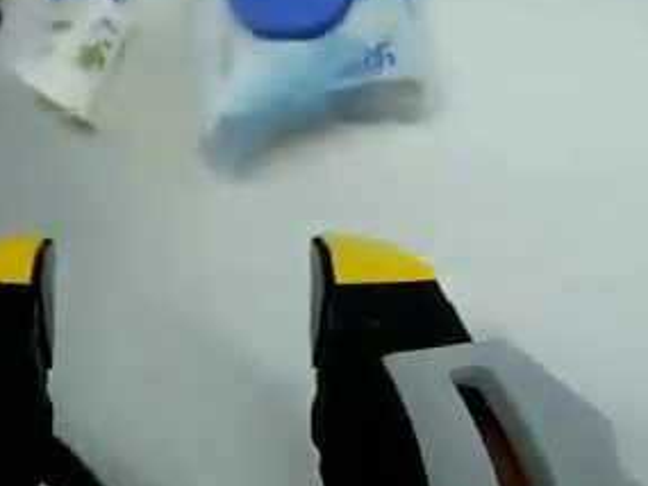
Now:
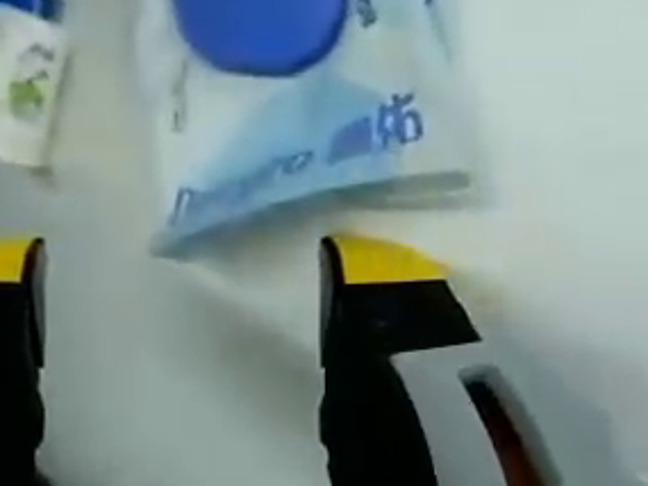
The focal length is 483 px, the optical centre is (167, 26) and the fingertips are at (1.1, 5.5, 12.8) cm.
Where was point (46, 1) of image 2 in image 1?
out of view
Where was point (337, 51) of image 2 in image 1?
[341, 24]
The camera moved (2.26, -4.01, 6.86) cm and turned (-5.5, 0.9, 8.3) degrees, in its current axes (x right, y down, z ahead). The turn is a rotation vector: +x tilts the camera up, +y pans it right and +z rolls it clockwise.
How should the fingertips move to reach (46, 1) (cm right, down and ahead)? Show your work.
Same point in image 1: out of view, so can't triangulate
Depth ~ 32.2 cm
Right of the camera = (x - centre x) * depth / focal length = (46 - 167) * 32.2 / 483 = -8.1 cm
Down from the camera = (y - centre y) * depth / focal length = (1 - 26) * 32.2 / 483 = -1.7 cm
Offset = (right, down, depth) - fingertips = (-8.1, -1.7, 32.2) - (1.1, 5.5, 12.8) = (-9.2, -7.2, 19.4) cm
Between the fingers? no
